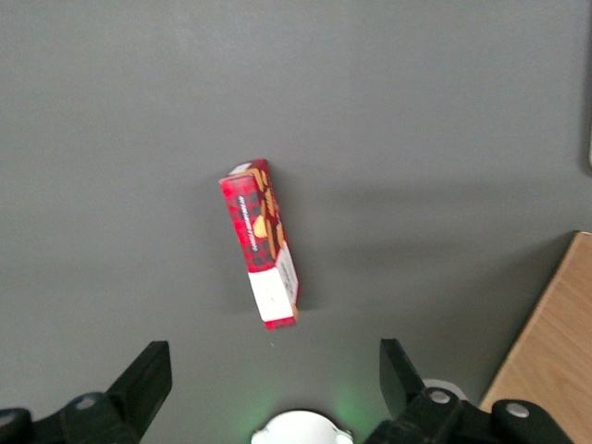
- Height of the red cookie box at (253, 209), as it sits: 10 cm
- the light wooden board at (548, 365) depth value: 52 cm
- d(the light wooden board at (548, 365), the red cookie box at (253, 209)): 48 cm
